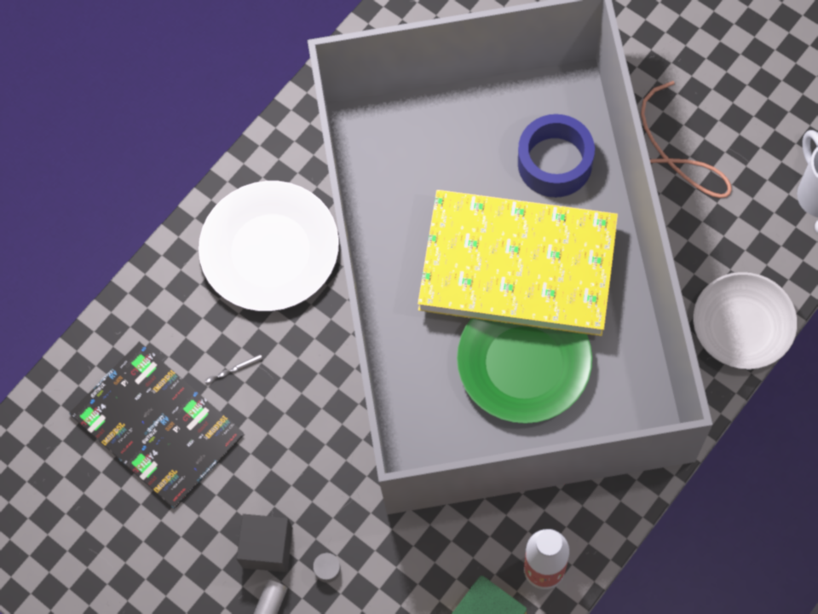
Input: How far into the scene is the plate at (522, 368), counting from the camera?
[a] 215cm [b] 124cm
Output: [a] 215cm
Input: Estimate the camera's range to the bowl at (745, 320).
[a] 464cm [b] 317cm [c] 216cm [d] 680cm
Output: [c] 216cm
Input: What's the depth to point (789, 362)?
[a] 639cm [b] 311cm
Output: [b] 311cm
